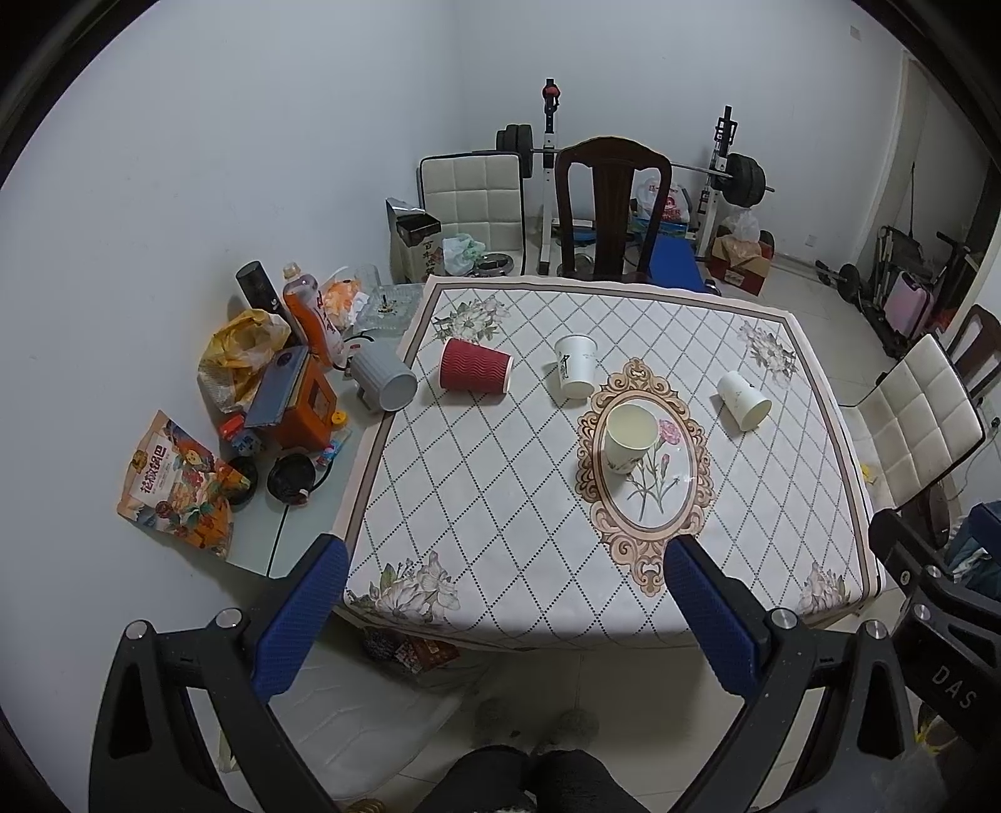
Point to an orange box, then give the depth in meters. (304, 410), 0.533 m
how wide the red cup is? Roughly 0.111 m.
